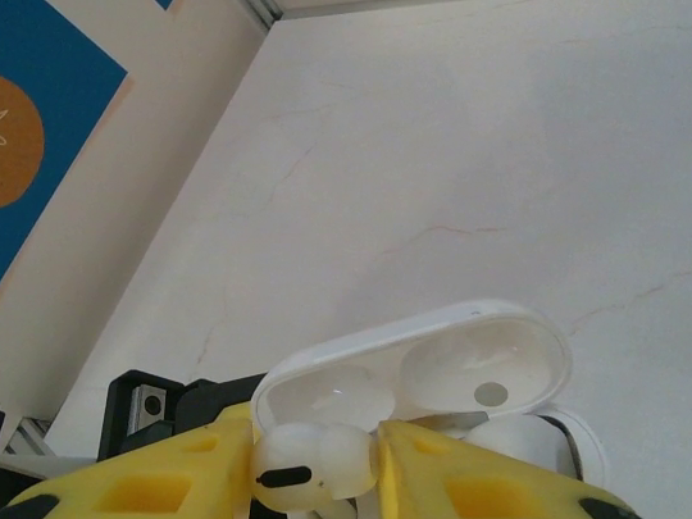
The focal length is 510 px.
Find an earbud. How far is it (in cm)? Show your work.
Location: (309, 465)
Edges: (251, 467), (376, 467)
Size in the image = 376 - 251 = 125 px
Physical size ≈ 2.2 cm
Distance = focal length · physical size / size in the image = 510 · 2.2 / 125 = 9.0 cm
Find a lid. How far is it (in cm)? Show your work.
Location: (488, 356)
Edges: (260, 385), (568, 348)
Size in the image = √((568 - 260)² + (385 - 348)²) = 310 px
Physical size ≈ 5.5 cm
Distance = focal length · physical size / size in the image = 510 · 5.5 / 310 = 9.0 cm
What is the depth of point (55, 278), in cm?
69.0
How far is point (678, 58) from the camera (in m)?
0.425
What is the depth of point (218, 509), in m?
0.064
